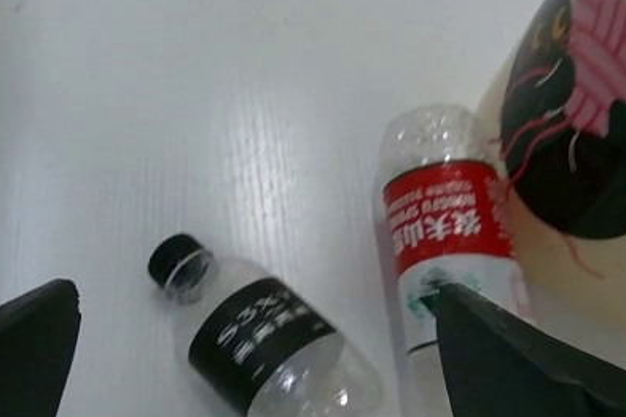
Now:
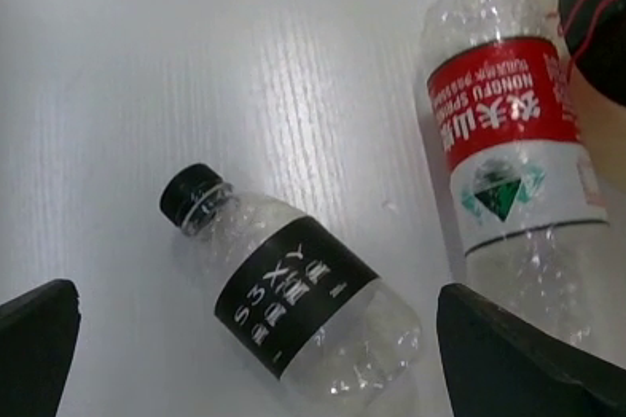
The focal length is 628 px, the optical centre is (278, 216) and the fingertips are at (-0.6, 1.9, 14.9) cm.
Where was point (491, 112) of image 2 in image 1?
[437, 225]
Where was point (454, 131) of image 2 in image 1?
[404, 238]
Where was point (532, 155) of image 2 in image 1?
[471, 267]
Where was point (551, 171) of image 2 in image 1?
[488, 283]
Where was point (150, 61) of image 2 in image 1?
[130, 147]
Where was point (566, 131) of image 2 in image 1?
[501, 248]
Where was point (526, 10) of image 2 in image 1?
[472, 136]
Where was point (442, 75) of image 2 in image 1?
[396, 186]
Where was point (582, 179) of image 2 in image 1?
[514, 292]
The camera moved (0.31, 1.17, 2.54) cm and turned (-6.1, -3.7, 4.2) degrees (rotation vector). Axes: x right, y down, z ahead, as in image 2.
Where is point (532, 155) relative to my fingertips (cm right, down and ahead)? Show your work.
In image 1: (471, 267)
Lens distortion: small, but the point shifts too little to triangulate reliably
Depth ≈ 26.0 cm
Right of the camera = (x - centre x) × depth / focal length = (532 - 278) × 26.0 / 628 = 10.5 cm
Down from the camera = (y - centre y) × depth / focal length = (155 - 216) × 26.0 / 628 = -2.5 cm
Offset = (right, down, depth) - fingertips = (10.5, -2.5, 26.0) - (-0.6, 1.9, 14.9) = (11.1, -4.4, 11.1) cm
Would the fingertips close on that exact spot? no
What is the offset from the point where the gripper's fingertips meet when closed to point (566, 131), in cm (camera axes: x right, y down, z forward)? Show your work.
In image 1: (501, 248)
Lens distortion: small
Without the rotation = (501, 248) rotated by (6.1, 3.7, -4.2) degrees = (548, 163)
Shift in y = 163 - 131 = 32 px
Pixels from centre = 163 - 216 = -53 px
Depth = (focal length × move down - pixels from centre × move ahead) / shift = (628 × 1.17 - (-53) × 2.54) / 32 = (734.76 - (-134.62)) / 32 = 869.38 / 32 = 27.2 cm
Right of the camera = (x - centre x) × depth / focal length = (566 - 278) × 27.2 / 628 = 12.5 cm
Down from the camera = (y - centre y) × depth / focal length = (131 - 216) × 27.2 / 628 = -3.7 cm
Offset = (right, down, depth) - fingertips = (12.5, -3.7, 27.2) - (-0.6, 1.9, 14.9) = (13.1, -5.6, 12.3) cm
Would the fingertips close on that exact spot? no
